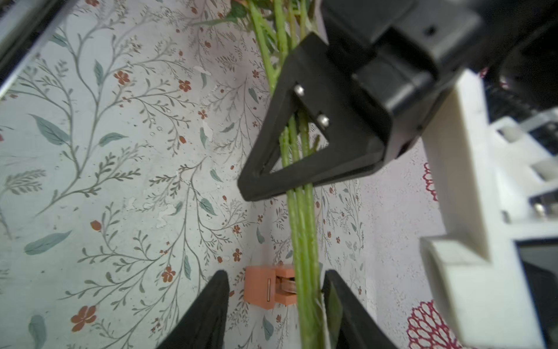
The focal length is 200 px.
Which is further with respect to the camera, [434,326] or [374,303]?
[374,303]

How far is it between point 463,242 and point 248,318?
31.1cm

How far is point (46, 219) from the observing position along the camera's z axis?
181 mm

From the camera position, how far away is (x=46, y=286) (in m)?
0.17

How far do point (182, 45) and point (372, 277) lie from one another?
69.0 centimetres

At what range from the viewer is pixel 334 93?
0.289ft

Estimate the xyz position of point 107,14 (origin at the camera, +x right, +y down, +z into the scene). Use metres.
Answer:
(-0.219, -0.190, 0.243)

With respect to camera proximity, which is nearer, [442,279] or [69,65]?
[442,279]

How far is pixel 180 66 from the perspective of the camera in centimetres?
29.9

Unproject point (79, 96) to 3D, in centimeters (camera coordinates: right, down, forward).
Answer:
(-22.0, -8.0, 21.1)

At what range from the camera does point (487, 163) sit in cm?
6.5

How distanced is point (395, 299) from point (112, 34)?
76.4cm

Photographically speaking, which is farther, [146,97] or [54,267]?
[146,97]

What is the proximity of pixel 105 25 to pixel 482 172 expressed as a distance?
1.237 ft

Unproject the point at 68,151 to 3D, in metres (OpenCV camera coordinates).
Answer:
(-0.216, -0.022, 0.198)

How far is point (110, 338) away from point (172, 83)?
29.2 centimetres

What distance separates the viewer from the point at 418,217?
21.50 inches

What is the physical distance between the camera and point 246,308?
11.83 inches

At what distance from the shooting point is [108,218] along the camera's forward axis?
0.21 m

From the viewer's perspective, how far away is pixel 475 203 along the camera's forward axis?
0.220ft

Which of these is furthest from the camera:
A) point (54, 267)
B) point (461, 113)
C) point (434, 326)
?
point (434, 326)

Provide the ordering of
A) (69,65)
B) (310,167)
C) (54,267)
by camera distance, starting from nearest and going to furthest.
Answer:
(310,167) → (54,267) → (69,65)

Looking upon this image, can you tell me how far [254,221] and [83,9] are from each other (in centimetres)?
34.1
